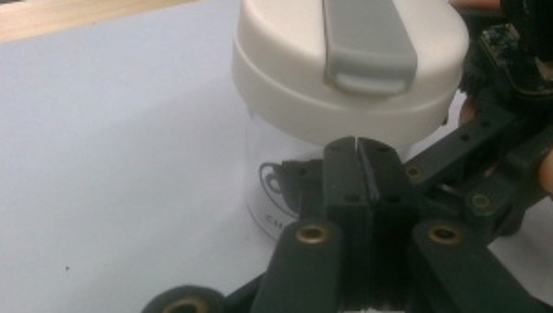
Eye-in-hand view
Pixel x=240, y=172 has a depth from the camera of 23.1 cm.
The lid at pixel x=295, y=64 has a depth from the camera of 11.5 cm.
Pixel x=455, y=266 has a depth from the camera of 6.1 cm.
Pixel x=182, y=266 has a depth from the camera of 18.8 cm.
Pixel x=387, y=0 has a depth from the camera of 13.6 cm.
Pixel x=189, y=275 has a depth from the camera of 18.6 cm.
